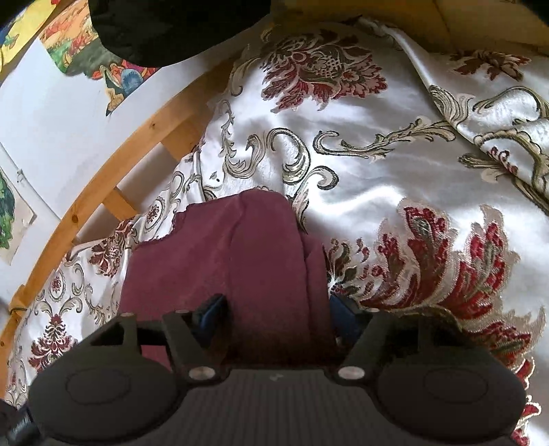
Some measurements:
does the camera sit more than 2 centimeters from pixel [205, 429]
Yes

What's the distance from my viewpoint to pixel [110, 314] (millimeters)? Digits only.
346

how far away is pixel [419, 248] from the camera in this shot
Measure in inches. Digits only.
4.4

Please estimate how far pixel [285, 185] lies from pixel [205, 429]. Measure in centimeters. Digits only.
21.2

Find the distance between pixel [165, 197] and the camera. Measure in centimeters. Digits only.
43.5

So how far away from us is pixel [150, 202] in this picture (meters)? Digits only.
0.505

